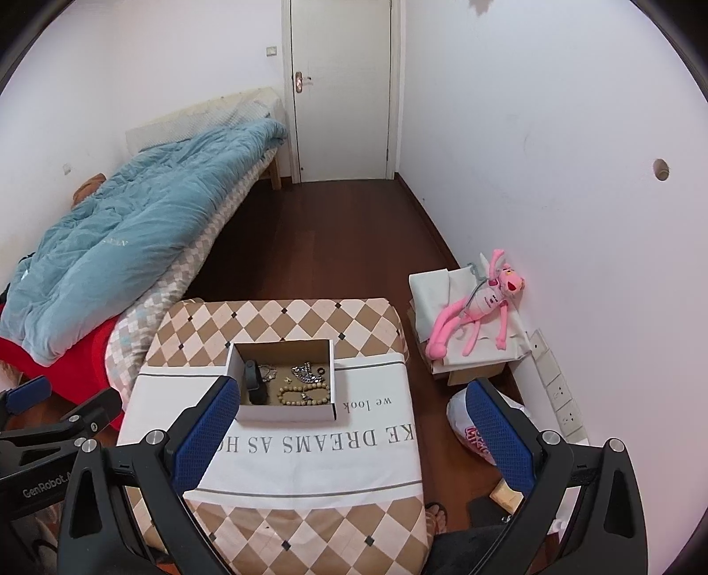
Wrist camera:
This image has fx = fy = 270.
[request] Say whether the point at (245, 244) is located less than 3 meters from the camera that shot this.
[reply] yes
[request] Based on this photo, what's the distance between the point at (119, 320) and the point at (300, 419) in meters? Just the number.
[reply] 0.542
[request] what depth is the point at (190, 147) at
Answer in meters. Just the number.
[reply] 1.471
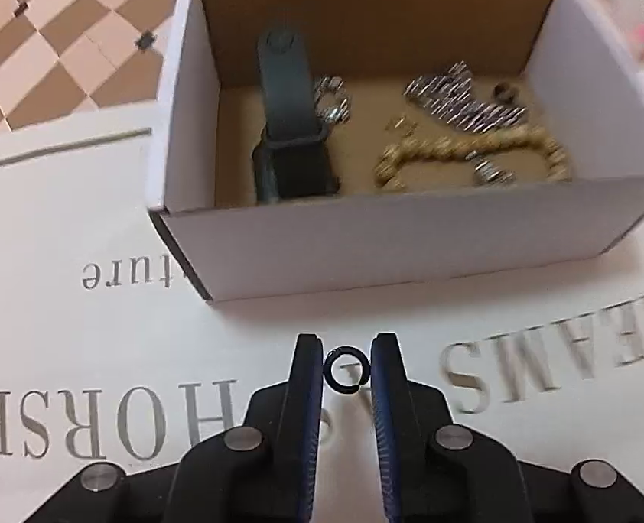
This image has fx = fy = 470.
[request] Say whether the point at (242, 440) is located less than 0.06 meters from the camera that shot this.
[reply] no
[request] Based on this photo, what's the distance between the point at (269, 478) and the point at (637, 440) in meters? Just the number.
[reply] 0.170
[request] what depth is the point at (301, 316) at
Answer in meters. Just the number.
[reply] 0.182
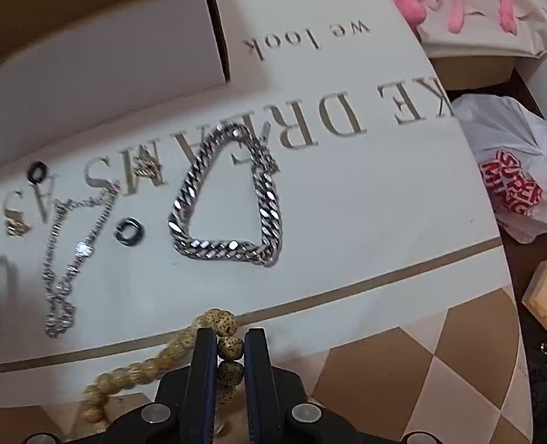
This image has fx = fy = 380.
[request] Say whether the point at (408, 427) is located less than 0.06 meters from the camera that shot this.
[reply] no
[request] Based on this photo, what's the distance between the point at (138, 347) and the point at (128, 25) in meters? Just the number.
[reply] 0.148
[request] what depth is the point at (138, 347) at
Answer in meters. Just the number.
[reply] 0.157
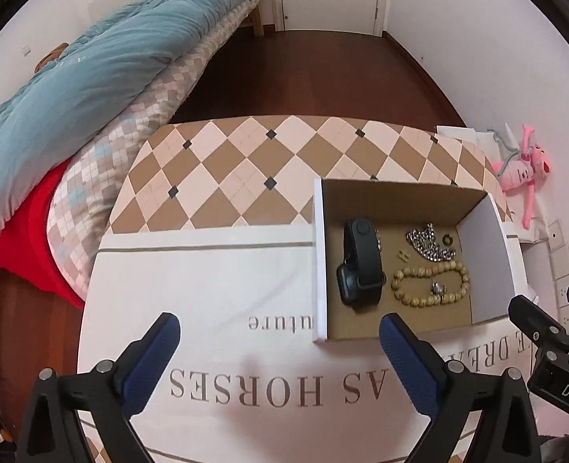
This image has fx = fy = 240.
[request] Say whether the point at (127, 77) is located less than 0.1 meters from the camera that shot this.
[reply] no
[request] Based on this photo, what's the distance between the point at (127, 77) and the point at (278, 92) in meters? Just the number.
[reply] 0.930
[request] what depth is the point at (307, 49) at
Answer in meters. Just the number.
[reply] 1.383
